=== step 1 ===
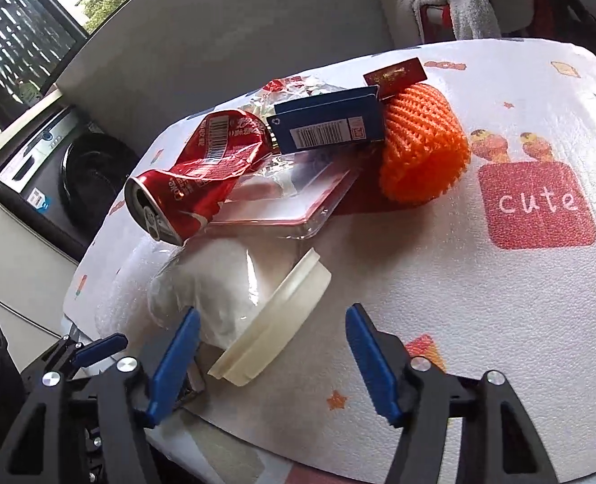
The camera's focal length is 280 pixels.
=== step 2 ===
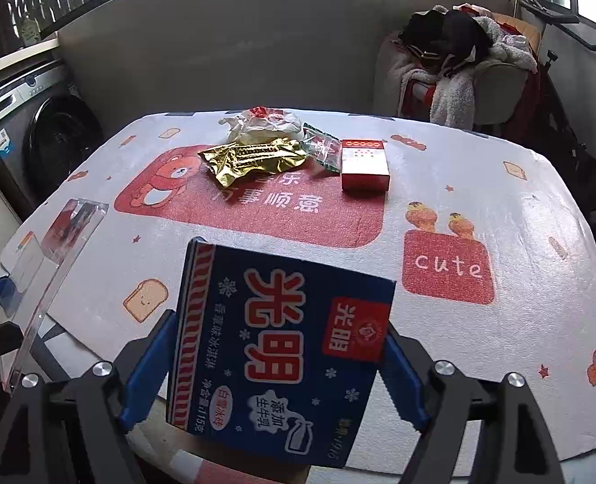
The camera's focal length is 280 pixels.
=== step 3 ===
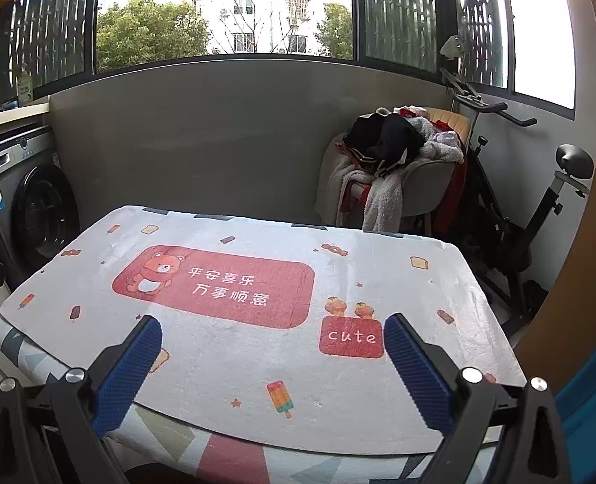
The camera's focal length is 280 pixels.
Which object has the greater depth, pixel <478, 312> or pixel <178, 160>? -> pixel <178, 160>
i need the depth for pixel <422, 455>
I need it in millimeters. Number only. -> 221
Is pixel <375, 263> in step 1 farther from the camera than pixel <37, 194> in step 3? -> No
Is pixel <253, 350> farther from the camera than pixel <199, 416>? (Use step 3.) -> Yes
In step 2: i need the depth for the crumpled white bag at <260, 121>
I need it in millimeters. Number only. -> 379
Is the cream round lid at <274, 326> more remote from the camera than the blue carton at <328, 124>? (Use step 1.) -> No
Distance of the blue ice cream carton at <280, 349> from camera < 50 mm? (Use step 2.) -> No
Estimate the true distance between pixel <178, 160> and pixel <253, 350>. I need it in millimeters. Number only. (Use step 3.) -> 1116
